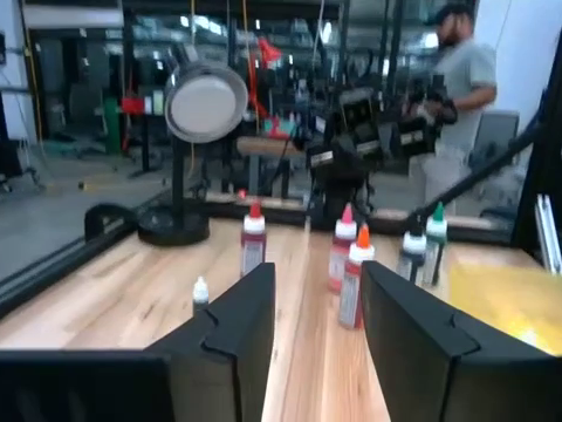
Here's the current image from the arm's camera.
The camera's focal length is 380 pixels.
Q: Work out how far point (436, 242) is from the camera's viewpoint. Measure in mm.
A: Roughly 538 mm.
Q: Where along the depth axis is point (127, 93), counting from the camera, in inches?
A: I'd say 157.1 in.
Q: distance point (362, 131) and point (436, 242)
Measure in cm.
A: Somewhere around 19.5 cm.
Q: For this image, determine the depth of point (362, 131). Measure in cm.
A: It's about 57.5 cm away.
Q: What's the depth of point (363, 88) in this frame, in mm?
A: Looks like 581 mm.
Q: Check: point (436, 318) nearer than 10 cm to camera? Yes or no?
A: Yes
